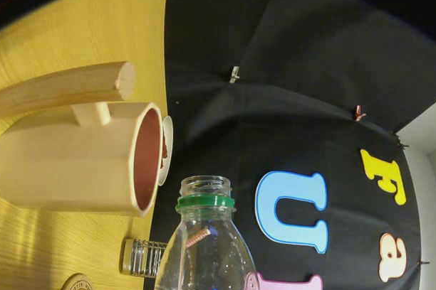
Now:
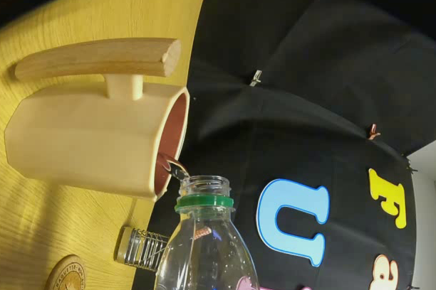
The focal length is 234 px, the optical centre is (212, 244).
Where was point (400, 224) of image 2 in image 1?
[400, 201]
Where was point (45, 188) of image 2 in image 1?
[39, 215]
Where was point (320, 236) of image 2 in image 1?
[321, 222]
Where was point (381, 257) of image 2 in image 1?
[386, 236]
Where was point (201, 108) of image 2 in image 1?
[186, 110]
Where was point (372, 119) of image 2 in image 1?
[355, 100]
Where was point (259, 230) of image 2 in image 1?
[260, 224]
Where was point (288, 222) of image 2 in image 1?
[288, 213]
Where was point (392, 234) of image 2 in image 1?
[394, 212]
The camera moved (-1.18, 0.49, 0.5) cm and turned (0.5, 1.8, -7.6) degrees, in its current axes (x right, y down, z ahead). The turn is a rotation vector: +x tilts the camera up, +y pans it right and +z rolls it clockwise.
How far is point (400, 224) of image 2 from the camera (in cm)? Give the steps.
In image 1: (400, 201)
Lens distortion: too large to triangulate
Estimated depth ≈ 99.3 cm
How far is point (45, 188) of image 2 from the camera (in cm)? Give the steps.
In image 1: (39, 215)
Lens distortion: too large to triangulate
Estimated depth ≈ 16.4 cm
